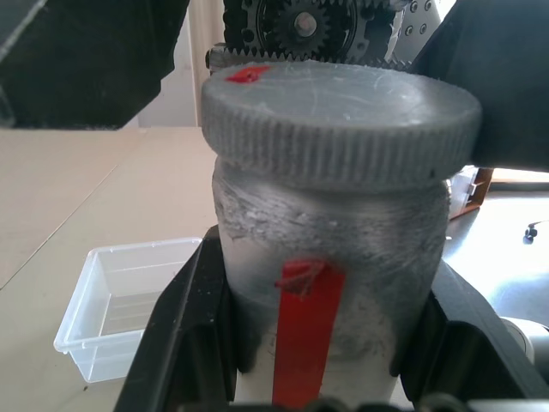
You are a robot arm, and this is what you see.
The point at 324,45: how much farther than the point at 141,99?
Options: 1.2 in | 2.4 in
1.2 in
The point at 268,30 or the point at 69,61, which one's closer?
Options: the point at 69,61 | the point at 268,30
the point at 69,61
Guess how far the point at 423,388 is from the lens.
Options: 1.5 in | 2.6 in
2.6 in
How far does the point at 423,388 sit from the point at 324,45?
Options: 3.8 in | 2.0 in
3.8 in
